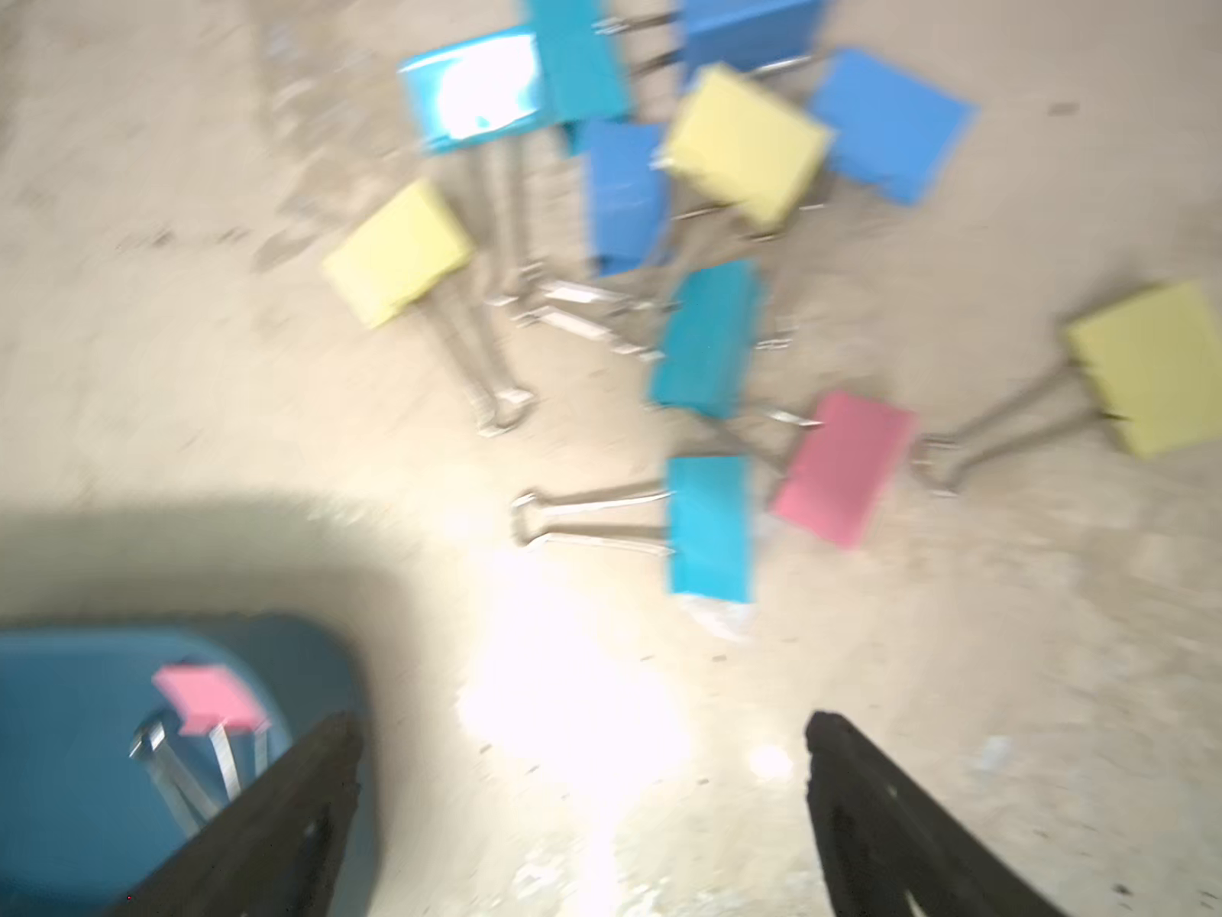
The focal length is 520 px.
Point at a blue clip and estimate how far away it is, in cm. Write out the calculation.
Position in the image: (899, 122)
Opposite edges: (815, 94), (947, 159)
Apparent span = √((947 − 815)² + (159 − 94)²) = 147 px
True span ≈ 5.3 cm
Distance from the camera = focal length × true span ÷ apparent span = 520 × 5.3 ÷ 147 = 18.7 cm
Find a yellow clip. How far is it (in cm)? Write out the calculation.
Position in the image: (410, 243)
Opposite edges: (342, 297), (452, 213)
Apparent span = √((452 − 342)² + (297 − 213)²) = 138 px
True span ≈ 5.7 cm
Distance from the camera = focal length × true span ÷ apparent span = 520 × 5.7 ÷ 138 = 21.5 cm
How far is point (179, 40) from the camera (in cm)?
24.4
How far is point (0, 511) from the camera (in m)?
0.255
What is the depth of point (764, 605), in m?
0.214
